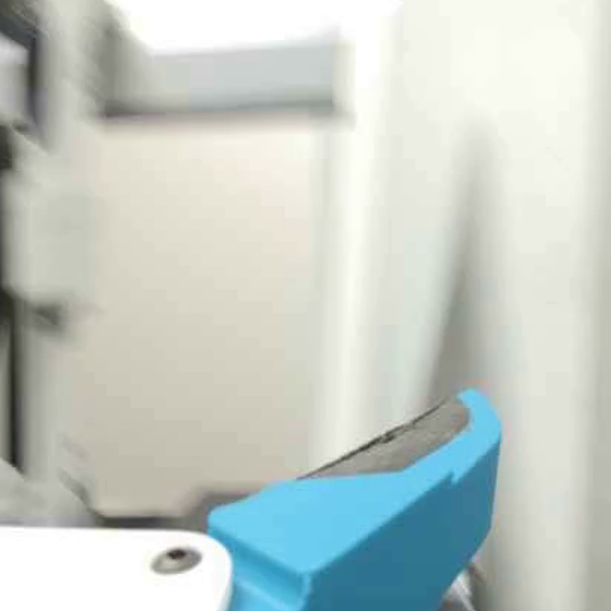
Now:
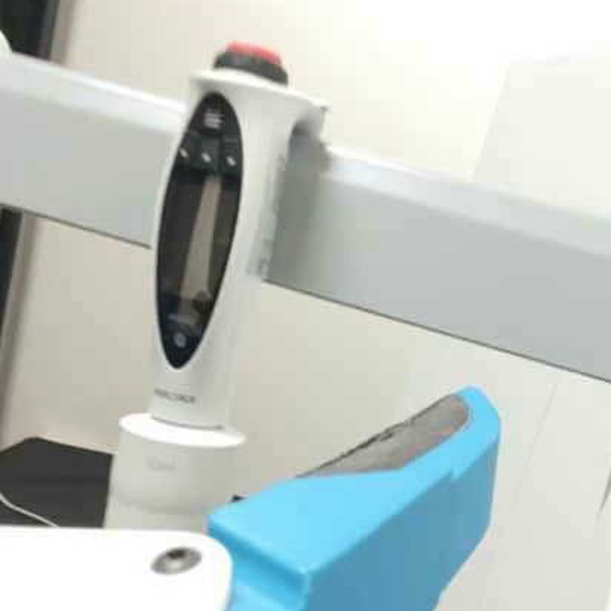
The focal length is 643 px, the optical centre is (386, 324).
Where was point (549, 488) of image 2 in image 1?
[395, 278]
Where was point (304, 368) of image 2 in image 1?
[295, 389]
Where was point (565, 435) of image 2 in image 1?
[395, 236]
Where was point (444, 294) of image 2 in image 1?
[212, 85]
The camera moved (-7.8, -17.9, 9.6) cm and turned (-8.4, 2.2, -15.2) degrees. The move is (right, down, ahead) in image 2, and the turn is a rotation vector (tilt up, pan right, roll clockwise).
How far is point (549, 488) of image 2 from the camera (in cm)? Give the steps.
In image 1: (395, 278)
Lens distortion: small
Without the rotation = (395, 278) rotated by (8.4, -2.2, 15.2) degrees = (395, 183)
Shift in y = 183 - 488 = -305 px
Pixels from centre = 183 - 324 = -141 px
Depth = (focal length × move down - pixels from centre × move ahead) / shift = (643 × (-17.9) - (-141) × 9.6) / (-305) = (-11509.7 - (-1353.6)) / (-305) = -10156.1 / (-305) = 33.3 cm
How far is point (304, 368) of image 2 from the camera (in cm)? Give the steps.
In image 1: (295, 389)
Lens distortion: small
Without the rotation = (295, 389) rotated by (8.4, -2.2, 15.2) degrees = (269, 266)
Shift in y = 266 - 368 = -102 px
Pixels from centre = 266 - 324 = -58 px
Depth = (focal length × move down - pixels from centre × move ahead) / shift = (643 × (-17.9) - (-58) × 9.6) / (-102) = (-11509.7 - (-556.8)) / (-102) = -10952.9 / (-102) = 107.4 cm
